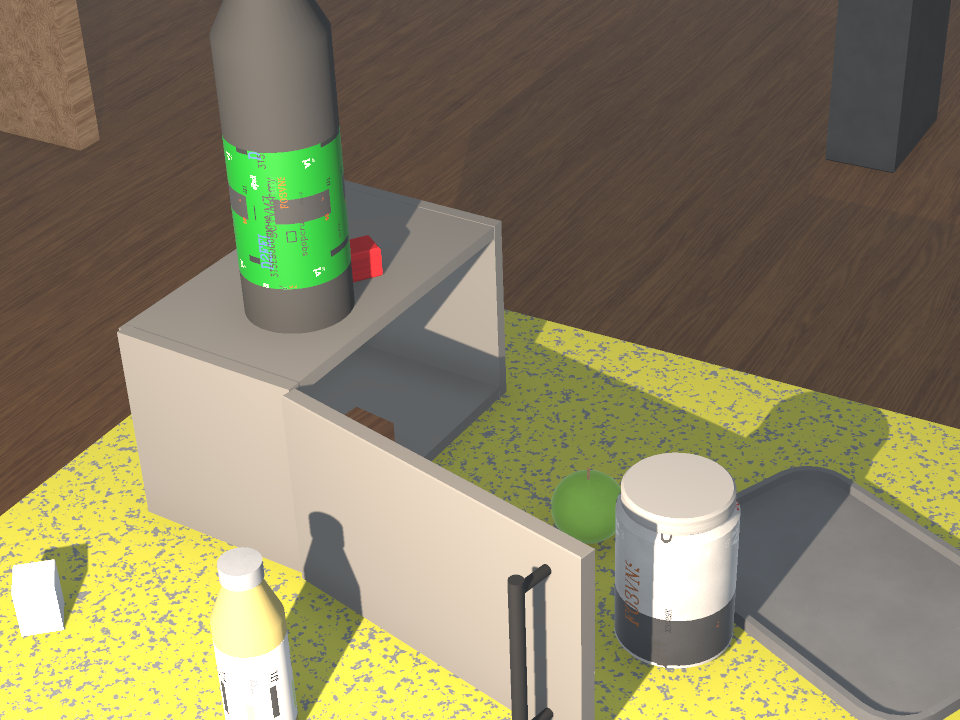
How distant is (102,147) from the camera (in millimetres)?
3913

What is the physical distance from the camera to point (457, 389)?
153.4cm

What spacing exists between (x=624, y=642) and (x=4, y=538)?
525 mm

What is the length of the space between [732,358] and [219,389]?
1893mm

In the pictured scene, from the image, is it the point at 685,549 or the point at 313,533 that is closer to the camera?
the point at 685,549

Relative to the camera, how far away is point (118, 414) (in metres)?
2.973

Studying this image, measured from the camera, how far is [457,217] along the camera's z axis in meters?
1.462

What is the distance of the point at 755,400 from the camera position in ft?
4.995

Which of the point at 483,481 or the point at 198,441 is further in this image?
the point at 483,481

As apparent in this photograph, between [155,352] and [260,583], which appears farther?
[155,352]

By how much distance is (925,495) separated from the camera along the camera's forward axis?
1396 mm

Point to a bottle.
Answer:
(251, 642)

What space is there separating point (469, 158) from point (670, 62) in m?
0.720

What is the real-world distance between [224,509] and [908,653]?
0.543m

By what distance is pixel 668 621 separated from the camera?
3.941ft

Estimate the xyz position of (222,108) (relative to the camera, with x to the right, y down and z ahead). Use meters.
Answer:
(-0.188, -0.184, 1.230)

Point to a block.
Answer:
(38, 597)

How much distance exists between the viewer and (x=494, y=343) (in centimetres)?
151.1

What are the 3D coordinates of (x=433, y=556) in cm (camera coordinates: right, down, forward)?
(-3.3, 13.8, 118.4)
